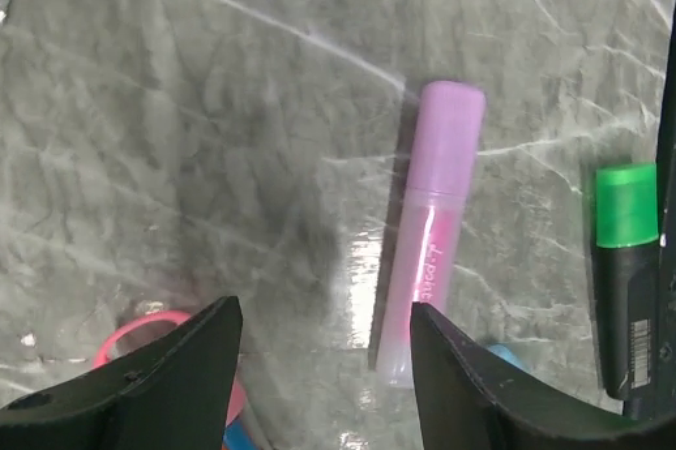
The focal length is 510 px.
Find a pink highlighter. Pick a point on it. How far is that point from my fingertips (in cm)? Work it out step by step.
Where the fingertips would meet: at (325, 312), depth ≈ 14.9 cm
Pink highlighter: at (453, 107), depth ≈ 18.2 cm
Ahead = object depth − fingertip depth = 18.2 − 14.9 = 3.3 cm
Right of the fingertips ≈ 4.4 cm
Down from the fingertips ≈ -6.9 cm
Distance = √(ahead² + right² + down²) = √(3.3² + 4.4² + (-6.9)²) = 8.8 cm
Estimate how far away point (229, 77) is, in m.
0.18
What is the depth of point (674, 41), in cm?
21.7
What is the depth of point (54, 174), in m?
0.18
